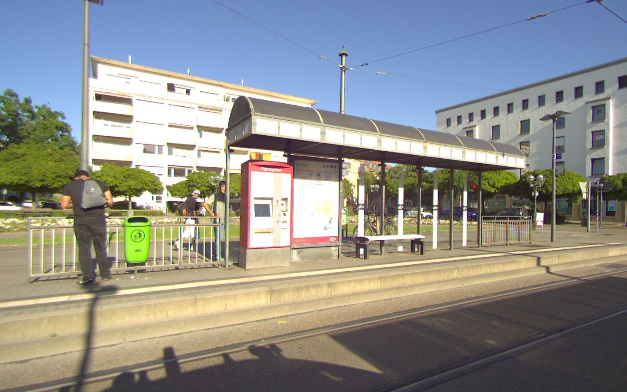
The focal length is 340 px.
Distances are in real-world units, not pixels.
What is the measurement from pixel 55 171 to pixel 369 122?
29.2m

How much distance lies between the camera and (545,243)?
10.9m

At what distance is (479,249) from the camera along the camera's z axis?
912 centimetres

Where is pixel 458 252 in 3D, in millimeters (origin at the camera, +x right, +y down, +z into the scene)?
(3596, 1346, 8477)

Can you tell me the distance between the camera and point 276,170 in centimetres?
650

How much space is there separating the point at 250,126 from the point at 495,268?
587 cm

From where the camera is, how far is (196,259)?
24.3 feet

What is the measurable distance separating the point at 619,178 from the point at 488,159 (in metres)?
34.3

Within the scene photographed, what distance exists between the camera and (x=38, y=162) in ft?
88.0

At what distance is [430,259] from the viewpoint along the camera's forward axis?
23.8ft

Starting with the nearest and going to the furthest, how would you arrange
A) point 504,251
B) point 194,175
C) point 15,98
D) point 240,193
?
point 240,193 < point 504,251 < point 194,175 < point 15,98

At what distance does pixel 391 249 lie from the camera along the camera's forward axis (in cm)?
918

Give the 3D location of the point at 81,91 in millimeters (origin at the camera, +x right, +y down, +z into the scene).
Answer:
(-3618, -1565, 5391)

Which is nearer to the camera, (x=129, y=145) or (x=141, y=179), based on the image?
(x=141, y=179)

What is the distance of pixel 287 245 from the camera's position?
708 centimetres

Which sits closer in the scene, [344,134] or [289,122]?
[289,122]

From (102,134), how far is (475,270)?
46.6 metres

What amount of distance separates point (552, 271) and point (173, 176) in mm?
45508

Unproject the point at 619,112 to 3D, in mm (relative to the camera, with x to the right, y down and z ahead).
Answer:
(34771, -9052, 39028)

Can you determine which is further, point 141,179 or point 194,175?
point 194,175

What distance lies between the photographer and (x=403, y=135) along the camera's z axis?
7.12 m

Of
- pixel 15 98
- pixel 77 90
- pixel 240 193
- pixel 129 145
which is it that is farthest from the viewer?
pixel 15 98

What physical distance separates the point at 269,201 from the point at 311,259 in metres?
1.69
